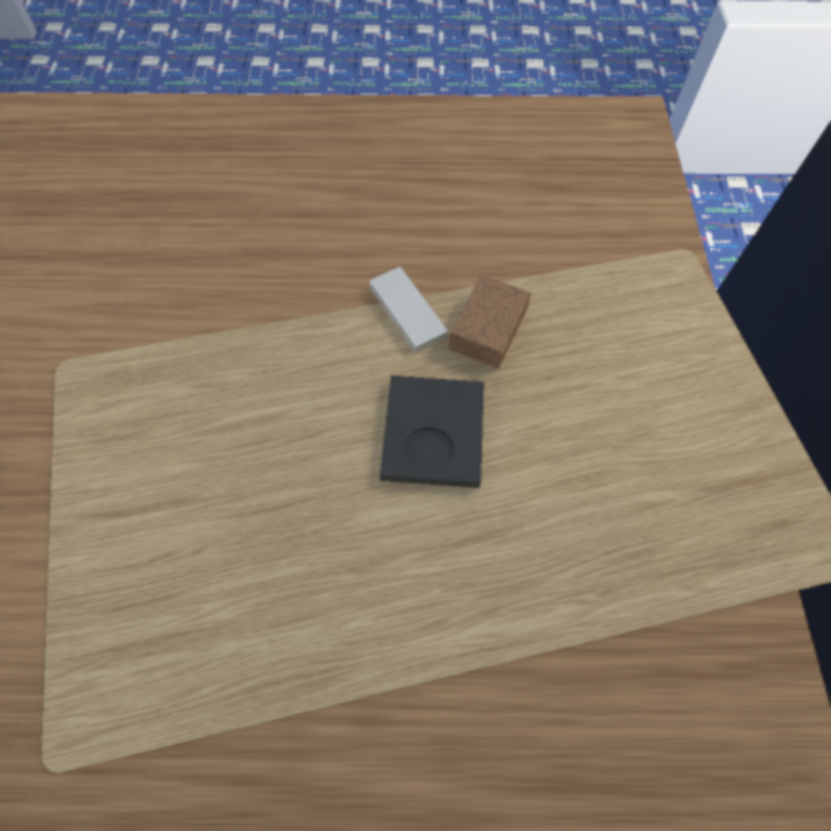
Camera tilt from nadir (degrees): 28
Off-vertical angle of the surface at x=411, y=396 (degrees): 90
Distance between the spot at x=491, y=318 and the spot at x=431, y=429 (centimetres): 12
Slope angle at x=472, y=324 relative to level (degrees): 0
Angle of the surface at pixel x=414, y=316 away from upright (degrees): 90
